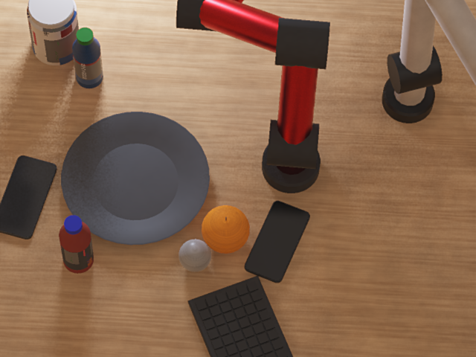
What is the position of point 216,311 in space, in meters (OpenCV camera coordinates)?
(-0.036, 0.228, 3.097)

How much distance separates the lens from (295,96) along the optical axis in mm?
3046

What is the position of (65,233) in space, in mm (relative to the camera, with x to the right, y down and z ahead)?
(-289, 92, 3032)

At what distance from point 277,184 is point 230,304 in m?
0.239

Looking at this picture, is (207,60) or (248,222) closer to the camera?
(248,222)

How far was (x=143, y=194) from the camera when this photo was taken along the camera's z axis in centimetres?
320.6

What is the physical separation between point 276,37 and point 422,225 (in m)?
0.453

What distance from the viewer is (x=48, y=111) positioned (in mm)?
3280

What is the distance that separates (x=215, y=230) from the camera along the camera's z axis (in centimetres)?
310.4

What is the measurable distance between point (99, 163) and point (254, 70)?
342 mm

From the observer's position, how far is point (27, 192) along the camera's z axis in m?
3.199

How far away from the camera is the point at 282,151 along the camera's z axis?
3118 millimetres

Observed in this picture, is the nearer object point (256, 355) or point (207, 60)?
point (256, 355)

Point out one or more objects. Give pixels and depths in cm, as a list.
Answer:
- phone (25, 196): 319.5 cm

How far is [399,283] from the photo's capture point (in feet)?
10.315

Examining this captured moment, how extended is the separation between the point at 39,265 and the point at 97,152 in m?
0.239

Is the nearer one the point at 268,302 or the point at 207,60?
the point at 268,302

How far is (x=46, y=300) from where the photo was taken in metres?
3.118
